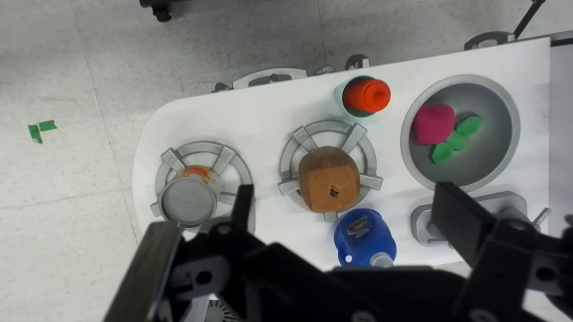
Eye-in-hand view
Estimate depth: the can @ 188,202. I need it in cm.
38.1 cm.

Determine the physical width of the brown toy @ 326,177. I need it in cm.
7.6 cm.

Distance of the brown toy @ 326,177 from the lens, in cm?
39.0 cm.

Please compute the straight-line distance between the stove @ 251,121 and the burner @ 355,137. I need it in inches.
5.5 in.

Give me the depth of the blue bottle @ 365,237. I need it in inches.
15.7 in.

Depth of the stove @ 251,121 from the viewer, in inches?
17.5 in.

